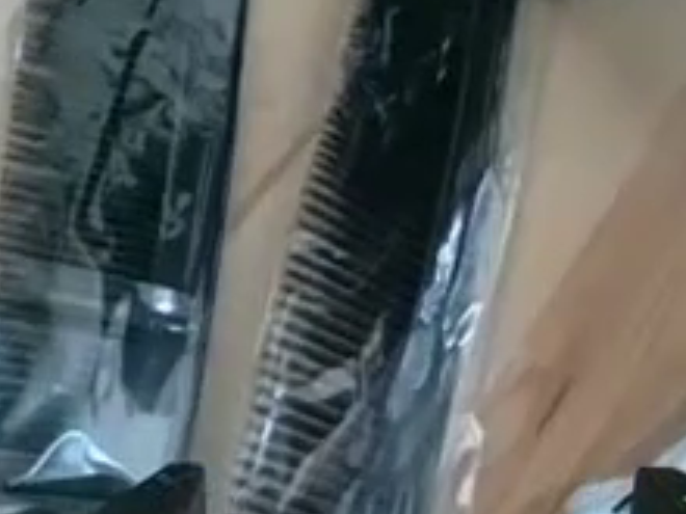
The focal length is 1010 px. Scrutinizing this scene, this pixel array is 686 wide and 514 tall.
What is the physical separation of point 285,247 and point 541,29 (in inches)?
2.52

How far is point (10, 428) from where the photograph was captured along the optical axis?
12.0 cm

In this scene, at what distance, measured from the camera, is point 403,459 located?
0.462 ft

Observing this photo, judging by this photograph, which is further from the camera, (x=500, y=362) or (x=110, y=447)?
(x=500, y=362)

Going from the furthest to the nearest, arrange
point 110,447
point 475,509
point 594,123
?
point 594,123 > point 475,509 > point 110,447

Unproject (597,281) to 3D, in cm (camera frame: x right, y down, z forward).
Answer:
(4.1, 0.4, 16.5)

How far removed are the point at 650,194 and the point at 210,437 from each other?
3.51 inches

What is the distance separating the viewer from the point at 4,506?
11.7 centimetres

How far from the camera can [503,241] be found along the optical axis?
15.9 centimetres

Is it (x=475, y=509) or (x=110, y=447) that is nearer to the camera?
(x=110, y=447)

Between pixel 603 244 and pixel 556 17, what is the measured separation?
0.133ft

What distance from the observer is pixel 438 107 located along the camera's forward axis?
0.159 m

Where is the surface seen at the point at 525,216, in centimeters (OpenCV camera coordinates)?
(2.9, -0.6, 16.2)

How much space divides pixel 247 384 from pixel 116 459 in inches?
0.80

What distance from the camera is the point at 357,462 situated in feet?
0.451

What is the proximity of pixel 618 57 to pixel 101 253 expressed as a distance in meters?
0.100

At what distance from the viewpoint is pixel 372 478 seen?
138 millimetres

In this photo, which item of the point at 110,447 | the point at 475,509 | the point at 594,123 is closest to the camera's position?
the point at 110,447

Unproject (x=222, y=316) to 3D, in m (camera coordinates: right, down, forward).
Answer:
(-0.016, 0.008, 0.136)

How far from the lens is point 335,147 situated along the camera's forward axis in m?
0.151

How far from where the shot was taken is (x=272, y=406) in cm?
13.5

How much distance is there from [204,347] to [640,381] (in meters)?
0.073
